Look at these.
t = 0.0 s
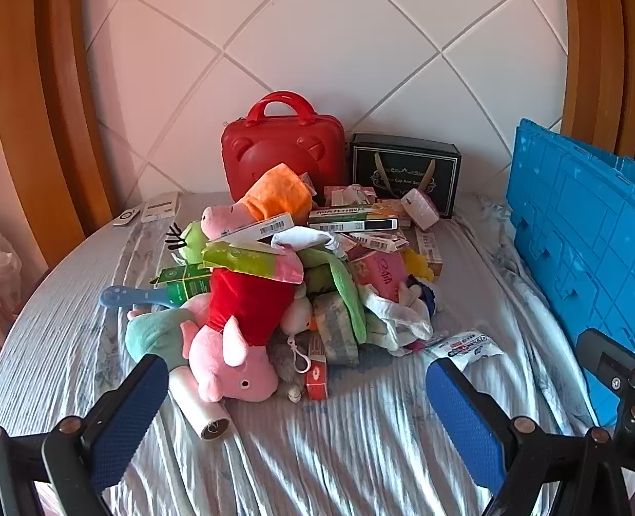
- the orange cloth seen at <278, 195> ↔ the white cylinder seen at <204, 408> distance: 0.389 m
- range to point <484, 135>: 0.969 m
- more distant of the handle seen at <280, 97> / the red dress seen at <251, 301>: The handle
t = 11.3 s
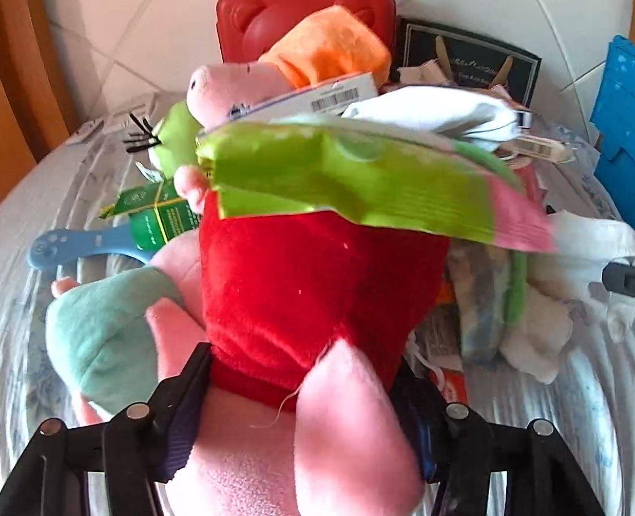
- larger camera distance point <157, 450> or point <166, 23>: Point <166, 23>
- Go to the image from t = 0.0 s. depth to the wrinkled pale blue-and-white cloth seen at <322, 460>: 0.341 m
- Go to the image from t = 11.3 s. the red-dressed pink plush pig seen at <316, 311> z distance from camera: 0.089 m
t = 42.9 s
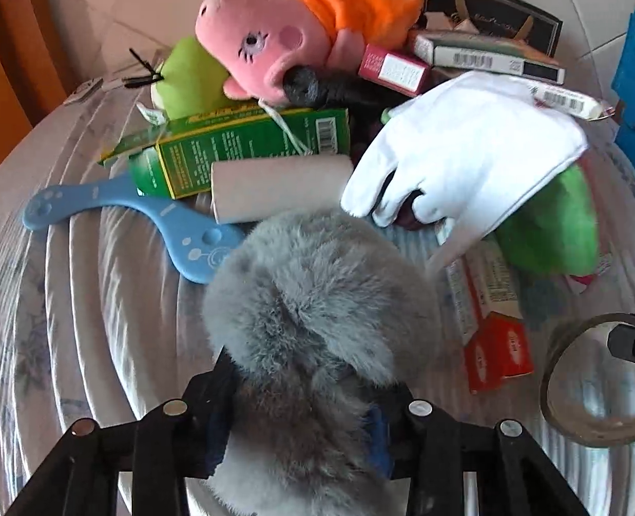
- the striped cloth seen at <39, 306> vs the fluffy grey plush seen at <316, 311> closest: The fluffy grey plush
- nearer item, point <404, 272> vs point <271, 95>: Point <404, 272>
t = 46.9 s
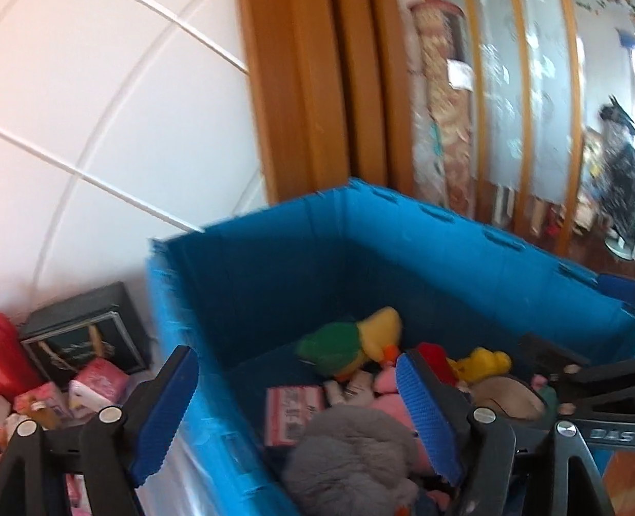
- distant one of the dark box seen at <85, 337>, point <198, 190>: Point <198, 190>
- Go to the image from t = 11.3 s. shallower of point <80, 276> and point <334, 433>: Point <334, 433>
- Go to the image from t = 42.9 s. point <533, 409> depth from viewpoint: 0.162 m
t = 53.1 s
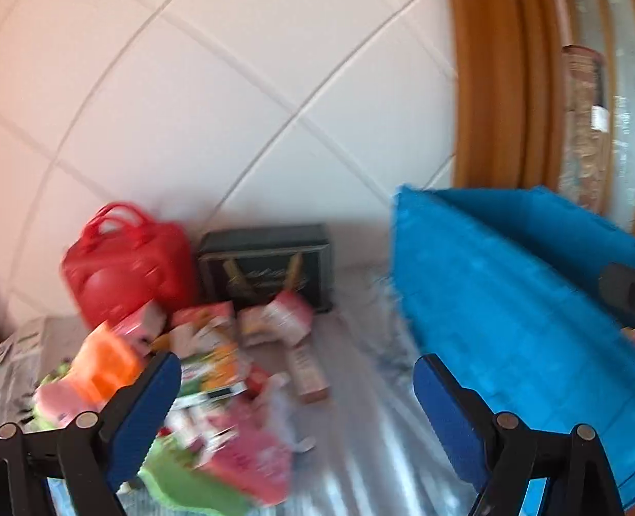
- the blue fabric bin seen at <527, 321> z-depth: 0.286 m
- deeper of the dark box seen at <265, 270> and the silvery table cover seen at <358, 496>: The dark box
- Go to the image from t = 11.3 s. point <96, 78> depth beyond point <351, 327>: 0.528 m
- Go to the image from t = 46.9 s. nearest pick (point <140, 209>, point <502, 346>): Point <502, 346>
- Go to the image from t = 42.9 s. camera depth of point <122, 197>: 0.262 m
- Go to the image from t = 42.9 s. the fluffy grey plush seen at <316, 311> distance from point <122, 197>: 0.262 m
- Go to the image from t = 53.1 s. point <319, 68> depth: 0.752 m
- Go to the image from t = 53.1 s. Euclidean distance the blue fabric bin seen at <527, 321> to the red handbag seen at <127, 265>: 0.715 m
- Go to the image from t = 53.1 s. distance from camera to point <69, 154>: 0.642 m
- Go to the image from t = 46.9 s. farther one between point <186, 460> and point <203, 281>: Point <203, 281>
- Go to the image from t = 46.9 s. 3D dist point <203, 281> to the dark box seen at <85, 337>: 0.340 m
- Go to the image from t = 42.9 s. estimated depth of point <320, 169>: 0.240 m
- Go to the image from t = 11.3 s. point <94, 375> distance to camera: 0.147 m
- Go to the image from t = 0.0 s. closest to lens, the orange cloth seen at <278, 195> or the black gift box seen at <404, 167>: The orange cloth
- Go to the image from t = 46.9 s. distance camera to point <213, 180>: 0.849 m
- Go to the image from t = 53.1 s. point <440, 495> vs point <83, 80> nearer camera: Point <440, 495>
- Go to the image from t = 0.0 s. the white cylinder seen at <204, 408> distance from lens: 0.358 m
